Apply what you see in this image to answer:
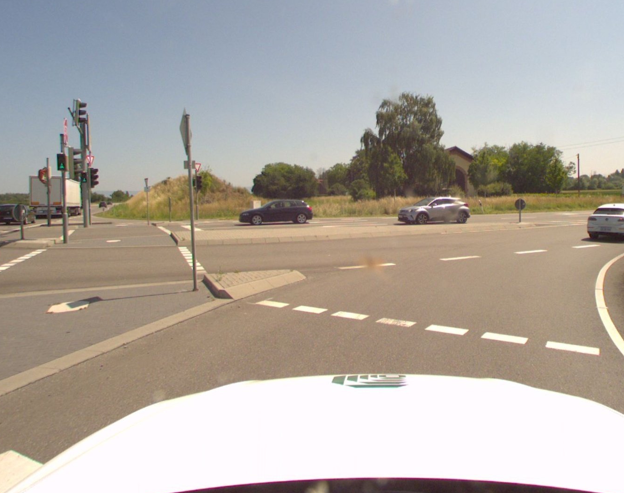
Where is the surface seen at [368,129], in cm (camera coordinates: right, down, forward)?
(852, -1689, 6453)

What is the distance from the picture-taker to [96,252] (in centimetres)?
1484

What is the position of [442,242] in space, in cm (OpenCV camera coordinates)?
(484, -15, 1614)

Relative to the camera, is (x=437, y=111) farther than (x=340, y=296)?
Yes

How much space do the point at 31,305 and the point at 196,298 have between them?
2.37m

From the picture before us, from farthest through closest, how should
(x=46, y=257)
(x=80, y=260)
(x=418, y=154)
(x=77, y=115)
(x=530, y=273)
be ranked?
(x=418, y=154)
(x=77, y=115)
(x=46, y=257)
(x=80, y=260)
(x=530, y=273)

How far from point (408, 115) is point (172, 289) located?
193 ft

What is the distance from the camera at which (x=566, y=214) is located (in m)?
32.0

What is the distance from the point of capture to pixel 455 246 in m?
14.7

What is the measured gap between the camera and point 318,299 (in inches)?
286

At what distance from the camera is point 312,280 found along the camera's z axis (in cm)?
897

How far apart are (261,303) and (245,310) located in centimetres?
39

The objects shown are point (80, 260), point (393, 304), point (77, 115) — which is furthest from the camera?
point (77, 115)

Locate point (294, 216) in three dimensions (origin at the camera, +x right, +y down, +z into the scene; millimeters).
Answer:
(-873, -1757, 26505)

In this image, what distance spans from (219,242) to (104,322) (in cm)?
1052

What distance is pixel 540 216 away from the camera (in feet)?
100

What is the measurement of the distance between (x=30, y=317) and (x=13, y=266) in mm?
6195

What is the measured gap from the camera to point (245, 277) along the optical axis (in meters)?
8.54

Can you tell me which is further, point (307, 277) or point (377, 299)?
point (307, 277)

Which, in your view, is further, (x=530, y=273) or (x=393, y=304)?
(x=530, y=273)

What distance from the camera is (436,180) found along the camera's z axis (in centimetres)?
6892

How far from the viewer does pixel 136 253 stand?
46.8 ft

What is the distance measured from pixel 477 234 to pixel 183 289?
14147 millimetres
